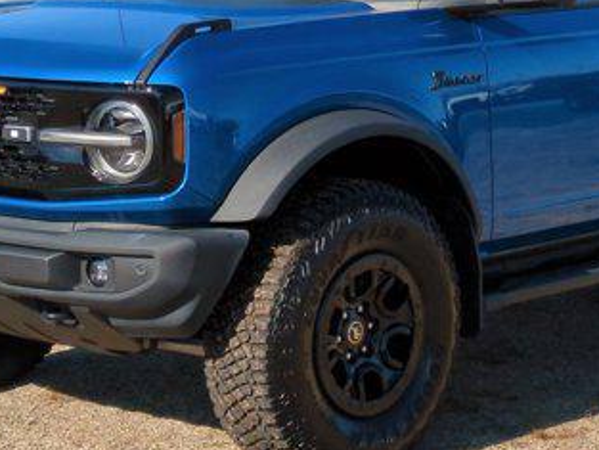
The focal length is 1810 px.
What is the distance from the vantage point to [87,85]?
489cm

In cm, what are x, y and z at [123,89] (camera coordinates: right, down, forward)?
(-47, -36, 483)

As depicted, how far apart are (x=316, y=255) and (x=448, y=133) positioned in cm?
71

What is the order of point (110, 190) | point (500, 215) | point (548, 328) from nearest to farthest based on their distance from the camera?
1. point (110, 190)
2. point (500, 215)
3. point (548, 328)

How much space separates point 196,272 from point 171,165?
295 millimetres

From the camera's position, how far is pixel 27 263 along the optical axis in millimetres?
4911

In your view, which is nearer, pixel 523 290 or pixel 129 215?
pixel 129 215

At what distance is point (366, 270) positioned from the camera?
5.31 meters

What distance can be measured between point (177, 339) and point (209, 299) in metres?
0.25

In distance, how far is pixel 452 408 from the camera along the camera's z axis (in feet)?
20.2

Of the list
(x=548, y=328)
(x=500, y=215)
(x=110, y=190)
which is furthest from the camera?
(x=548, y=328)

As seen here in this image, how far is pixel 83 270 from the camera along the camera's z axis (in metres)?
4.91

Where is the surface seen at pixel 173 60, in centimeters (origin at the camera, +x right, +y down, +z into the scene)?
(-34, -44, 485)

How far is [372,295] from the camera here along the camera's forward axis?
5.39 metres

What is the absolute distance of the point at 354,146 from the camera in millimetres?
5357

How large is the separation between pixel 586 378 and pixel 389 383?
4.59ft

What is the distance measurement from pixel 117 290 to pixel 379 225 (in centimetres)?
84

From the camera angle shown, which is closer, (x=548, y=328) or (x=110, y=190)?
(x=110, y=190)

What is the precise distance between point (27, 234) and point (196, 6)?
102 cm

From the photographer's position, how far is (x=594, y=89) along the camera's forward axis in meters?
6.02

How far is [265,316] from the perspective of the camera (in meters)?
5.03

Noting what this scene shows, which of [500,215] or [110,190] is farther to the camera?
[500,215]

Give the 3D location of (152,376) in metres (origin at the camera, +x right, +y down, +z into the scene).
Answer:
(-0.54, 0.55, 6.63)
